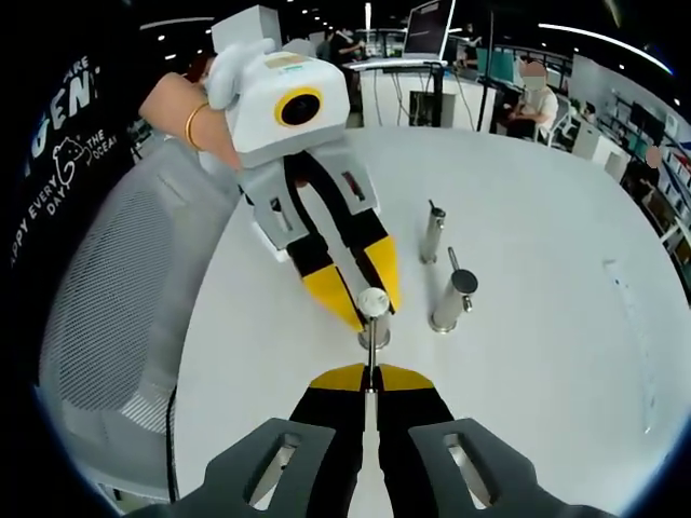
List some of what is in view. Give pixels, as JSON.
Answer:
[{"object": "cotter pin", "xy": [373, 348]}]

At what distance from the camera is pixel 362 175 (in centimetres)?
15.2

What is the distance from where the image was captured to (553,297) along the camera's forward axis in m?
0.188

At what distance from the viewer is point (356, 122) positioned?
2449 millimetres

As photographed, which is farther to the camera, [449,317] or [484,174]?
[484,174]

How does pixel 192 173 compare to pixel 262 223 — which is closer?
pixel 262 223

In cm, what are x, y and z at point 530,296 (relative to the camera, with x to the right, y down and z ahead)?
(18.3, 3.5, 19.3)

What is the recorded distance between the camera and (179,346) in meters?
0.231

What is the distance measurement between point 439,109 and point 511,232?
2.271ft

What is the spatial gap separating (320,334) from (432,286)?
0.373 feet

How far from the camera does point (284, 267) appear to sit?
0.240 metres

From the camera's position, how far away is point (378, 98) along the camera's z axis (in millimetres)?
1560

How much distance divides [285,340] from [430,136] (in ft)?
1.607

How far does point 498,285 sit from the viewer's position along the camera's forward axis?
0.206 m

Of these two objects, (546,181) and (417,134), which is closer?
(546,181)

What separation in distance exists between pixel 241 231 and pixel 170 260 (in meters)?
0.117

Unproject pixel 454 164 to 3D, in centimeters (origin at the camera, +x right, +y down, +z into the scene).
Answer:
(16.9, -17.7, 35.7)

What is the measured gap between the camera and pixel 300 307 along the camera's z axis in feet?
0.686
